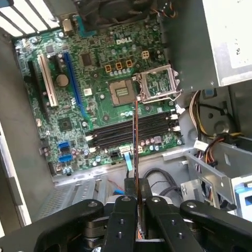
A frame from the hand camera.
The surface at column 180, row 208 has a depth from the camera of 4.3 in.
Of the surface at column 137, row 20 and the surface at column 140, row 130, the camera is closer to the surface at column 137, row 20.
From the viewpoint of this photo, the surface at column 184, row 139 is 15.4 in away.
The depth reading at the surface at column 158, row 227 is 3.5 in.
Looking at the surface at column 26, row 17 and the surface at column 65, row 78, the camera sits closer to the surface at column 26, row 17.
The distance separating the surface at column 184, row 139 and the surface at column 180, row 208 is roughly 11.6 in.
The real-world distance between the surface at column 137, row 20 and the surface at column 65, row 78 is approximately 5.8 in.
